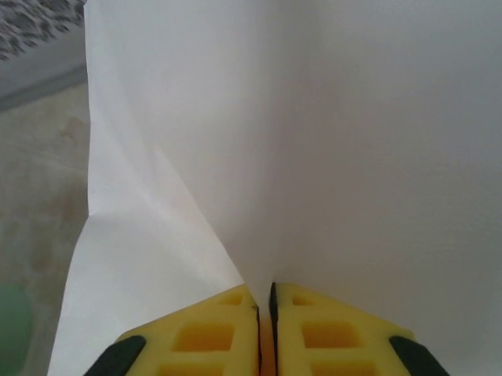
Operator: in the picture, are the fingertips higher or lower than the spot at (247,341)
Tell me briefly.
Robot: The fingertips are higher in the picture.
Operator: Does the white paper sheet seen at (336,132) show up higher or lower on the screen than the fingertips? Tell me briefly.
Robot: In the shot, the white paper sheet seen at (336,132) appears higher than the fingertips.
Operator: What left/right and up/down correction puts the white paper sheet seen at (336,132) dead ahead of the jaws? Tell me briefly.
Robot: Just 0.024 m right and 0.032 m up.
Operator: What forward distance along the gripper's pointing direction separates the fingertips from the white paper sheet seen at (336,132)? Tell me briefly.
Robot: Looks like 0.046 m.
